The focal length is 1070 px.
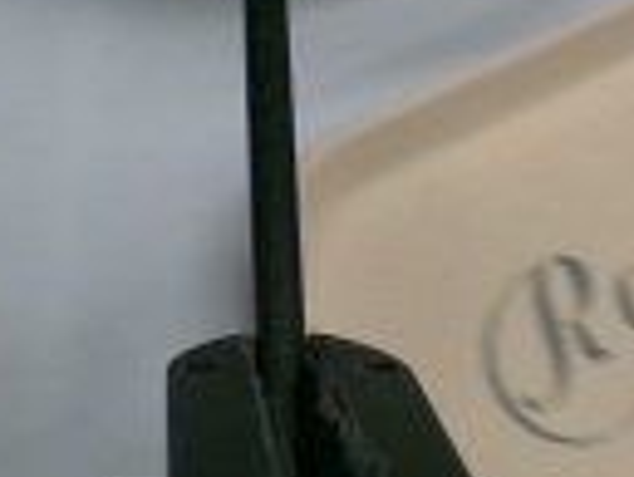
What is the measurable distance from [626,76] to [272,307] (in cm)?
15.1

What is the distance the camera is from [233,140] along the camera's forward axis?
0.685ft

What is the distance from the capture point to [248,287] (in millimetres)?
191

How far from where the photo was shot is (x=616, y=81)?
0.232m

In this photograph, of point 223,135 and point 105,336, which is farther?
point 223,135

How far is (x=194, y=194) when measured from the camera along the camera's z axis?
0.200 meters

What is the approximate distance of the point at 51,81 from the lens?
21.0 centimetres

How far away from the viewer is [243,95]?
216mm

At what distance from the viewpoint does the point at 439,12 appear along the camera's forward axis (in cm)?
23.8

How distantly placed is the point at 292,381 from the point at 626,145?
0.466ft

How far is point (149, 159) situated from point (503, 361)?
2.95 inches

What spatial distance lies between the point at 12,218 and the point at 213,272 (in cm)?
3.8

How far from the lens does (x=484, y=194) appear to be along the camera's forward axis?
8.28 inches

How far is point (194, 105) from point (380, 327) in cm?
5.9

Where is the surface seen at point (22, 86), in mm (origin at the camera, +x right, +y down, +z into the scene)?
(-58, -30, 209)

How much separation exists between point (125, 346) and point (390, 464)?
0.350 ft

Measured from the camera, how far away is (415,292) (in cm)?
19.5

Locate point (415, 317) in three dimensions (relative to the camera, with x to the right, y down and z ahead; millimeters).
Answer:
(17, 14, 192)

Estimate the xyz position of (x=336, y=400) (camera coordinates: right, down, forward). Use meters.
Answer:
(0.002, 0.014, 0.093)

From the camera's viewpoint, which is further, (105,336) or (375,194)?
(375,194)
